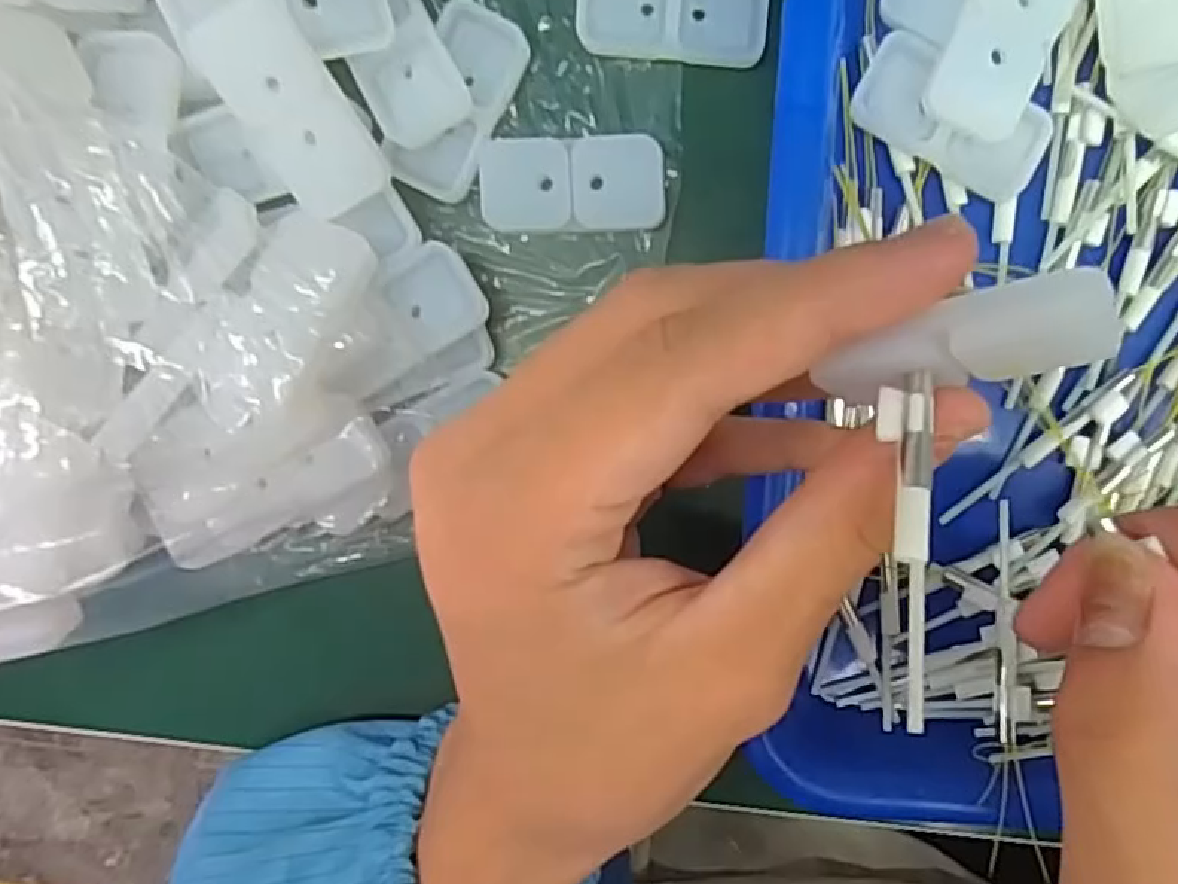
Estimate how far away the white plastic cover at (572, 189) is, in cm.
22.3
